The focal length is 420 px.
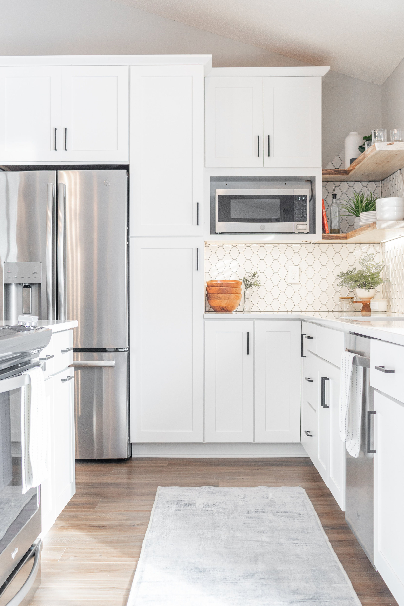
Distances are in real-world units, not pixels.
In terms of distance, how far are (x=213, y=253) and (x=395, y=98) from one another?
1663mm

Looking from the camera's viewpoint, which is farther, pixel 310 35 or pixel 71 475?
pixel 310 35

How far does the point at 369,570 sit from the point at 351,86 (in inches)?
124

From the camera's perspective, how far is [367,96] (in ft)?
10.5

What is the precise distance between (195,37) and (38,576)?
347cm

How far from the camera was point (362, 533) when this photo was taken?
157 cm

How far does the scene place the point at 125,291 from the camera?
260 cm

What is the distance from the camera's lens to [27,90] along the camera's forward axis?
266 cm

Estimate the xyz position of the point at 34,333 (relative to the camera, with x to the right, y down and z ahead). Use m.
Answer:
(-0.53, 0.10, 1.32)

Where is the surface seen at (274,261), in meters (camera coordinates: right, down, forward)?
(0.56, -0.32, 3.21)

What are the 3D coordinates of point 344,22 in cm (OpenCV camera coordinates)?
(88, -174, 260)

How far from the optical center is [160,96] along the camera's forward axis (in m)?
2.66

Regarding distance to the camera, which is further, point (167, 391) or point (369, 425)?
point (167, 391)

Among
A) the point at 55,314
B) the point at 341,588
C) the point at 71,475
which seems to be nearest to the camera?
the point at 341,588

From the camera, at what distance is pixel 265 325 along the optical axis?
2670 millimetres

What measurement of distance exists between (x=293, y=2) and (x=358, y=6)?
384 millimetres

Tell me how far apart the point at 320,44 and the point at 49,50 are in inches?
78.8

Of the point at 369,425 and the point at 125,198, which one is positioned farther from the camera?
the point at 125,198

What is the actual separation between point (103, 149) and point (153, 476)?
2021 mm

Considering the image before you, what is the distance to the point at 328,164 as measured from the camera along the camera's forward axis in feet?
10.4

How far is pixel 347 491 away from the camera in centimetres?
172

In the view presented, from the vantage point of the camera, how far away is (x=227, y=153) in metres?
2.83

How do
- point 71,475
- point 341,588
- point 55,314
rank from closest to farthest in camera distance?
point 341,588 < point 71,475 < point 55,314
